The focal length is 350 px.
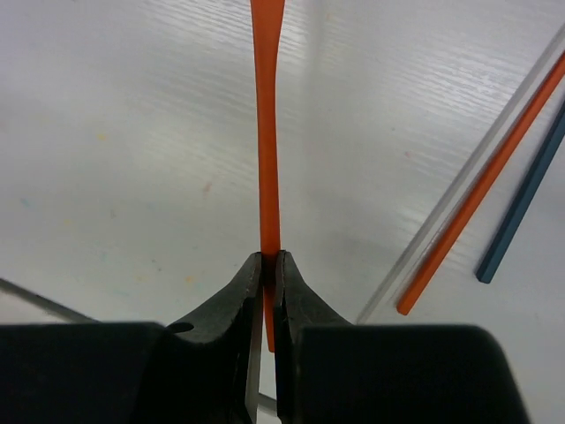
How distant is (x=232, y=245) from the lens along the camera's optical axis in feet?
0.72

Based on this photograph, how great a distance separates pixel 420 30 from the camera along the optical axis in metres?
0.17

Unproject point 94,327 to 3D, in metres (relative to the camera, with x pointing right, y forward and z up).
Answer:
(-0.019, 0.034, -0.011)

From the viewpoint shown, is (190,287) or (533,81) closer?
(533,81)

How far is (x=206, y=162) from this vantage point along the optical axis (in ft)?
0.68

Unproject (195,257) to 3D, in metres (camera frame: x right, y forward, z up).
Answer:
(-0.058, 0.228, -0.028)

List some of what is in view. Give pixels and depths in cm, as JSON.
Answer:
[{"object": "flat orange stick", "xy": [267, 132], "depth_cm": 14.1}, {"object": "red-orange stick", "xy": [490, 172], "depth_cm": 17.9}, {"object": "pale stick", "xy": [457, 196], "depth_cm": 18.7}, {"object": "dark blue stick", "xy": [531, 189], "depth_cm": 17.8}]

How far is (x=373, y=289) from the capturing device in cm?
21.2

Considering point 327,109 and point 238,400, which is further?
point 327,109

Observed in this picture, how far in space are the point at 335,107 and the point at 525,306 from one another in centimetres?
15.7

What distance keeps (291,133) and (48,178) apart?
0.548ft

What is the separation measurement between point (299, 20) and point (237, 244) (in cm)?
13.0

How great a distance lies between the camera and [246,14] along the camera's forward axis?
0.18 meters

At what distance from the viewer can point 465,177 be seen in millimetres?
183

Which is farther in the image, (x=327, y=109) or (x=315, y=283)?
(x=315, y=283)

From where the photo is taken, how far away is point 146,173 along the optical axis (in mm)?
215

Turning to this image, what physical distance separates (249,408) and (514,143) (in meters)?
0.18

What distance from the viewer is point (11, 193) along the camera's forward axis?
0.784ft
